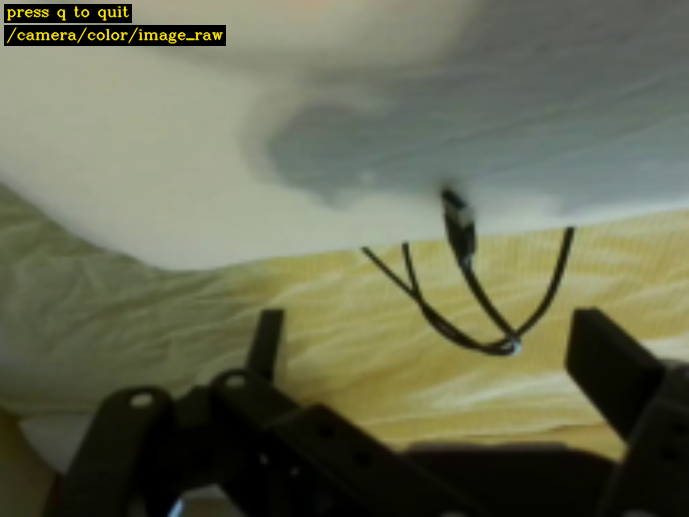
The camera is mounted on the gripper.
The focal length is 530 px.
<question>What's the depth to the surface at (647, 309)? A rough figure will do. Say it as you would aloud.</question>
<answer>Fifty-seven centimetres</answer>
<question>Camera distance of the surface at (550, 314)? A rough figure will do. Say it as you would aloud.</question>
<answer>Sixty-one centimetres</answer>
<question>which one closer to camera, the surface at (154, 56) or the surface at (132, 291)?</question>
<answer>The surface at (154, 56)</answer>
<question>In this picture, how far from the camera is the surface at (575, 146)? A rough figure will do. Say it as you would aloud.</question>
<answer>Seventeen centimetres</answer>
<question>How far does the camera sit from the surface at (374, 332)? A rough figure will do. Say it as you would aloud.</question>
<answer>Seventy-four centimetres</answer>
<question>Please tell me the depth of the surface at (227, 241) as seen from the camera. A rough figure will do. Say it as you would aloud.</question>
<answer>Twenty-eight centimetres</answer>
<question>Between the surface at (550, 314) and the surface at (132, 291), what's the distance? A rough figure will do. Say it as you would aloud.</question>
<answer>Fifty-five centimetres</answer>
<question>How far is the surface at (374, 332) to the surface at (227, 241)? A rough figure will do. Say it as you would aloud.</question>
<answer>Forty-eight centimetres</answer>
